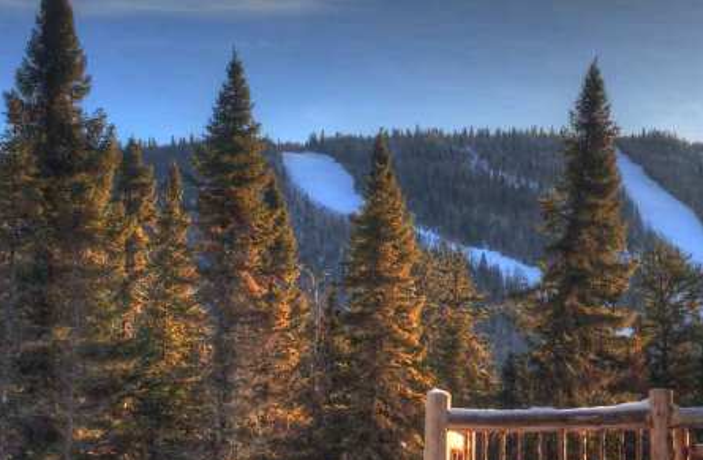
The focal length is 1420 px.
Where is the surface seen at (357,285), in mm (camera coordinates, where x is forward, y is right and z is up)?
(35541, 178, -1367)

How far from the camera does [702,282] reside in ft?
134

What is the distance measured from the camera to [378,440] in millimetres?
35136

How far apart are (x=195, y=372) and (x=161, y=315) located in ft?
7.62

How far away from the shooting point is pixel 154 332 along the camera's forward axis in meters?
34.6

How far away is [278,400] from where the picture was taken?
34476 millimetres

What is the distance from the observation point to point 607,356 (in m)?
35.7

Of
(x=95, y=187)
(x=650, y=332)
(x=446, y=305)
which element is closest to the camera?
(x=95, y=187)

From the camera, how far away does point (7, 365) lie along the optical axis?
99.9 feet

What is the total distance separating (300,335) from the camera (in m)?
40.4

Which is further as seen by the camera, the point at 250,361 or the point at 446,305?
the point at 446,305

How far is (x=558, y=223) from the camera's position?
36.7m

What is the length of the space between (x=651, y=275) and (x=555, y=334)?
4.65 meters

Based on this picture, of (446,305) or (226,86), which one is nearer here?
(226,86)

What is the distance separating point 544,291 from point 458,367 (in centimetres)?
680

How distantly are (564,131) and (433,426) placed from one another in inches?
1175

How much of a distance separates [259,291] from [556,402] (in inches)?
311

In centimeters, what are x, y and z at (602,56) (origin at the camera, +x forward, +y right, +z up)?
(3977, 714, 495)

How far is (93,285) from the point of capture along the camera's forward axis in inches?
1240

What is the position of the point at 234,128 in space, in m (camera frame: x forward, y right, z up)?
(35.76, -2.87, 2.52)

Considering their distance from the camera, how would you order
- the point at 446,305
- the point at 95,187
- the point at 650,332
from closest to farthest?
the point at 95,187 < the point at 650,332 < the point at 446,305

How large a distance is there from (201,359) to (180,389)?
0.95 metres
